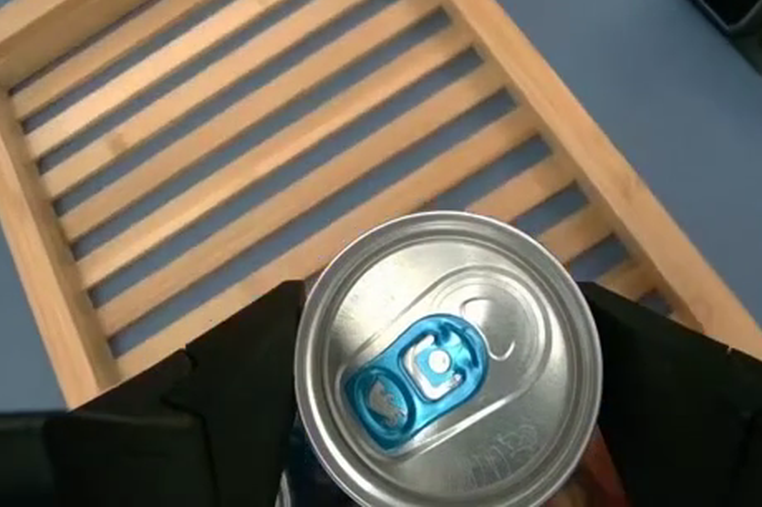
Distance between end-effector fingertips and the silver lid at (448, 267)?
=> 14 millimeters
